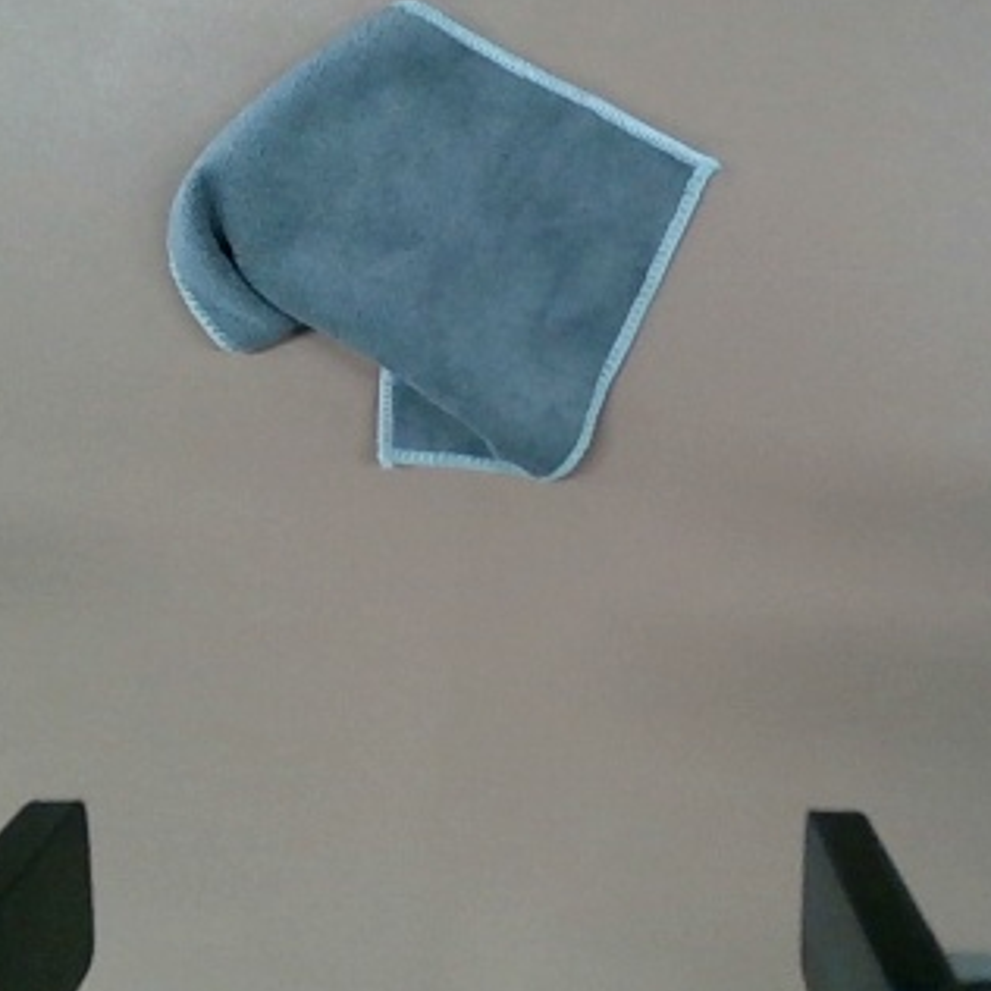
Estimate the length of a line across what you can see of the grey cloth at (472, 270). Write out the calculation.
Actual size ≈ 19.7 cm
Opposite edges: (220, 134), (626, 353)
Apparent size = √((626 − 220)² + (353 − 134)²) = 461 px
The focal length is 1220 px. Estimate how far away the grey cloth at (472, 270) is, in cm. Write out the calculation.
Depth = focal length × actual size ÷ apparent size = 1220 × 19.7 ÷ 461 = 52.1 cm
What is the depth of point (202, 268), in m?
0.527
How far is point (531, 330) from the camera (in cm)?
52.6
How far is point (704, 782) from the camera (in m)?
0.562
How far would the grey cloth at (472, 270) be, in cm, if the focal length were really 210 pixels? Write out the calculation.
Depth = focal length × actual size ÷ apparent size = 210 × 19.7 ÷ 461 = 9.0 cm
